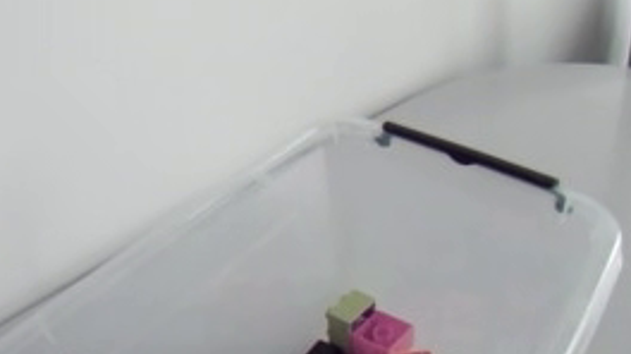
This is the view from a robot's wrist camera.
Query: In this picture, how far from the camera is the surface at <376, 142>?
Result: 315 mm
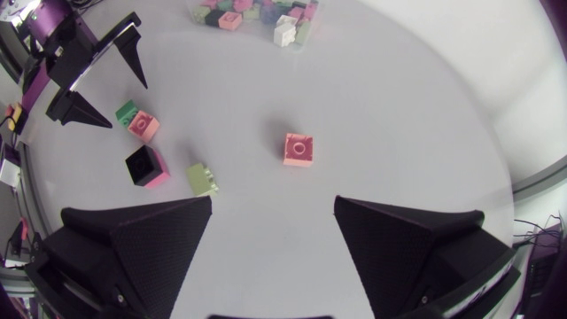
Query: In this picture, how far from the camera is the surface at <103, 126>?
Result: 195 mm
